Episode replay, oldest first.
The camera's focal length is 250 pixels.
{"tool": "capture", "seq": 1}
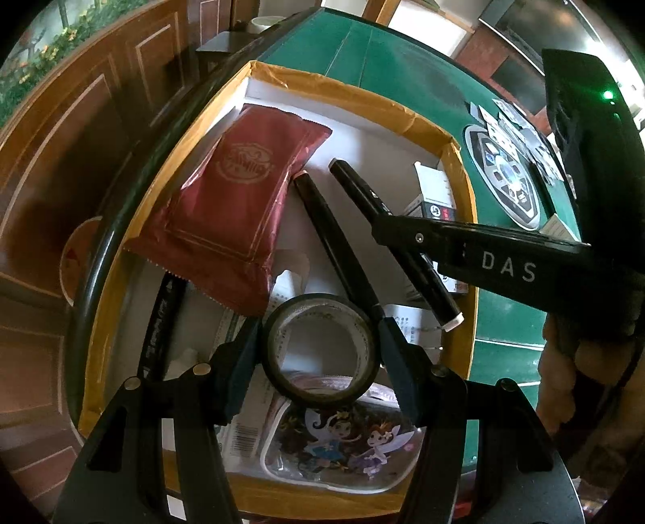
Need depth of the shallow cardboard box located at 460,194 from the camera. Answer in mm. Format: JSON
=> {"value_mm": 187}
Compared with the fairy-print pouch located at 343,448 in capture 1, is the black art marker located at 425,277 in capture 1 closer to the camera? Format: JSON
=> {"value": false}
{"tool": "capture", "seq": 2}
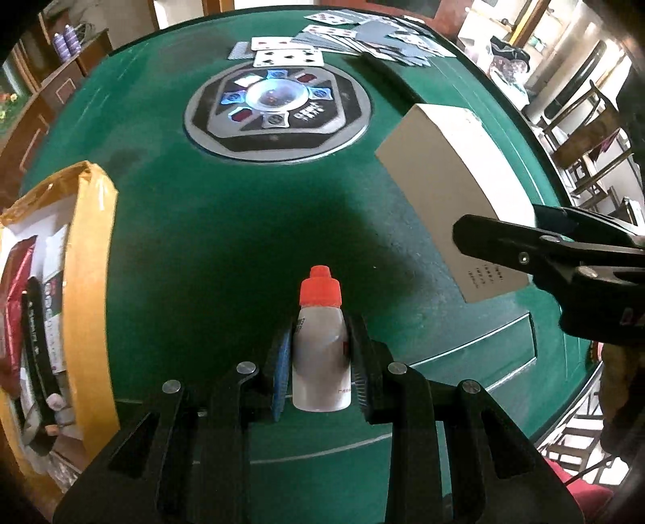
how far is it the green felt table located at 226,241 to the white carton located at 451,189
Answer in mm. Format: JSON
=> {"value_mm": 140}
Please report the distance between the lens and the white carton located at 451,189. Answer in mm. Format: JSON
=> {"value_mm": 102}
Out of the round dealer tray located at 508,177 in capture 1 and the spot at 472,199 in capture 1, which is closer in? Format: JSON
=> {"value": "spot at 472,199 in capture 1"}
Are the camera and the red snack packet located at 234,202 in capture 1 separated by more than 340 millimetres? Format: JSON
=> {"value": false}
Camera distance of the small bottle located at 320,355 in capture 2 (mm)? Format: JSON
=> {"value_mm": 102}
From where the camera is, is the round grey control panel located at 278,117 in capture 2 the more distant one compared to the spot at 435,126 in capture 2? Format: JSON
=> {"value": true}
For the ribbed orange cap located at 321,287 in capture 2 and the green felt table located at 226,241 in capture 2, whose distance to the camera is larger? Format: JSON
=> {"value": "green felt table"}
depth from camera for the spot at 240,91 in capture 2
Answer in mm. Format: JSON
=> {"value_mm": 207}
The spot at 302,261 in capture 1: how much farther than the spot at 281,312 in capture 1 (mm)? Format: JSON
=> {"value_mm": 45}
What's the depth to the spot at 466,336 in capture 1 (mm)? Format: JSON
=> {"value_mm": 141}
